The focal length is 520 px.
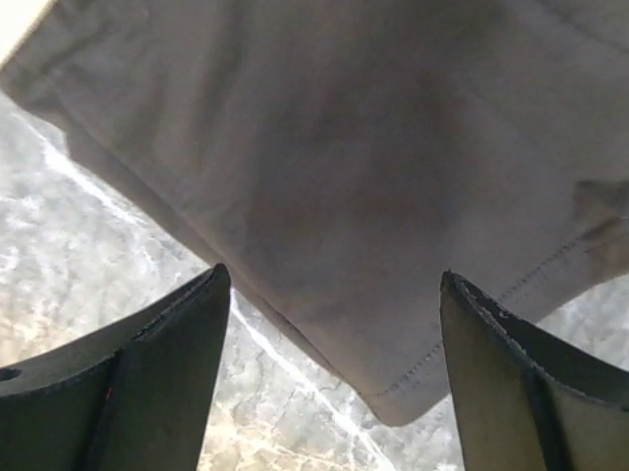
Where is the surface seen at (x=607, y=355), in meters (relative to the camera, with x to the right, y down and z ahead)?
(0.112, 0.046, 0.191)

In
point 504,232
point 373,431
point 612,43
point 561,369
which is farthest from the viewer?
point 373,431

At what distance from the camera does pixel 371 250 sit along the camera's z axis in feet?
0.582

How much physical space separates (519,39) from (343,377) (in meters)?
0.133

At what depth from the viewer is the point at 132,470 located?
9.2 cm

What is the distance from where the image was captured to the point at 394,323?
0.621 feet

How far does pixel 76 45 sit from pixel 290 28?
0.063m

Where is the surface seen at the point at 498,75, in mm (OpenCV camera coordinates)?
(55, -48, 151)

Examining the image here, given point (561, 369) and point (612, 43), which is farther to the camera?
point (612, 43)

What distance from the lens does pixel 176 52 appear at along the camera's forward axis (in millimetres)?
154

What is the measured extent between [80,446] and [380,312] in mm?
126

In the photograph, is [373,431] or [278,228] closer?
[278,228]

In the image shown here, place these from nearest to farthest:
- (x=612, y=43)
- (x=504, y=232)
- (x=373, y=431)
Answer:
(x=612, y=43) < (x=504, y=232) < (x=373, y=431)

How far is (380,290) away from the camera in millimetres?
184

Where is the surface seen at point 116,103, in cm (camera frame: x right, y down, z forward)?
(-6.0, -4.0, 16.1)

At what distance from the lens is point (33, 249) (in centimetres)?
18.4

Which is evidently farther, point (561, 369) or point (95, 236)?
point (95, 236)

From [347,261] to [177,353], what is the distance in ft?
0.264

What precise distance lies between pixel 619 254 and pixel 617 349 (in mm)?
41

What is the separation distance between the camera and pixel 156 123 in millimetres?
163

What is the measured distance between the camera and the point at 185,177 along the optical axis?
0.170 m

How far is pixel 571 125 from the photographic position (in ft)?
0.510

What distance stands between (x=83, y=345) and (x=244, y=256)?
88 millimetres
